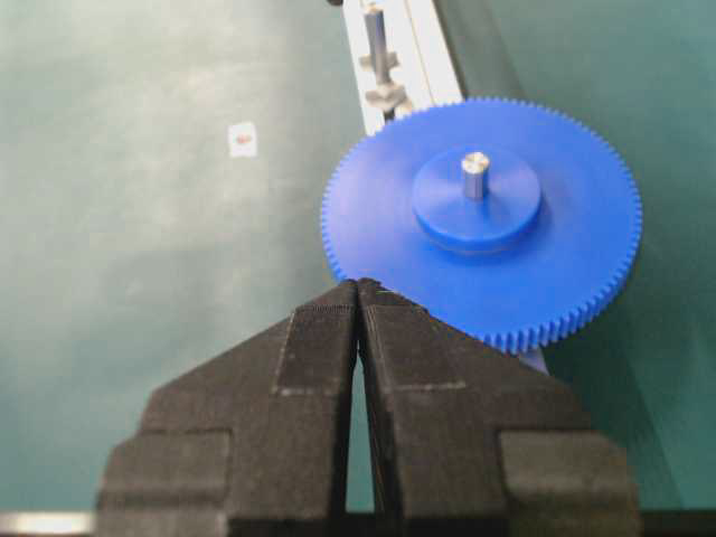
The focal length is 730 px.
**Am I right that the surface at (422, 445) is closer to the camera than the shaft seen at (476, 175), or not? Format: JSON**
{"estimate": true}

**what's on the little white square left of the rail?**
a small reddish mark

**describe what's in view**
A dark two-finger gripper, its fingertips together, points at a large blue gear sitting on a metal shaft, with a silver rail holding another shaft behind it on a green surface.

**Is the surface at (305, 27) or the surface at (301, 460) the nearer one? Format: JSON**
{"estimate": "surface at (301, 460)"}

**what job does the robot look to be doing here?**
gear assembly or disassembly

